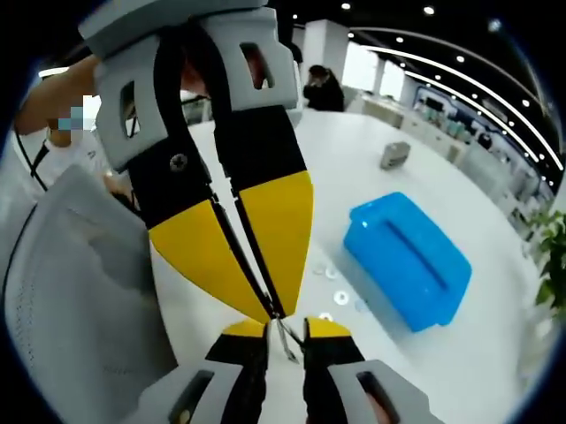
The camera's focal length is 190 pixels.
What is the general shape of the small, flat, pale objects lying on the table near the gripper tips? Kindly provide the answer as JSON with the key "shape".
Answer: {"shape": "round"}
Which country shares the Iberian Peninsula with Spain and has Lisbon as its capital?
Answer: The country is Portugal.
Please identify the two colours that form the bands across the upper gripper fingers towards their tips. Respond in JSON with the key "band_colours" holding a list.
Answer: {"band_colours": ["black", "yellow"]}
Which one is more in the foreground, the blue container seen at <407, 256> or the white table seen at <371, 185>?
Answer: The blue container
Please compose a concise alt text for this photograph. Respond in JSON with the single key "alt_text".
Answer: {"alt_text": "Wide-angle view of gripper fingers above a table in a bright indoor space, with people in the background."}
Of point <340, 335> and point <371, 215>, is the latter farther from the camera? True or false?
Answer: True
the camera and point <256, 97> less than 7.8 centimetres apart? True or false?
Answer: True
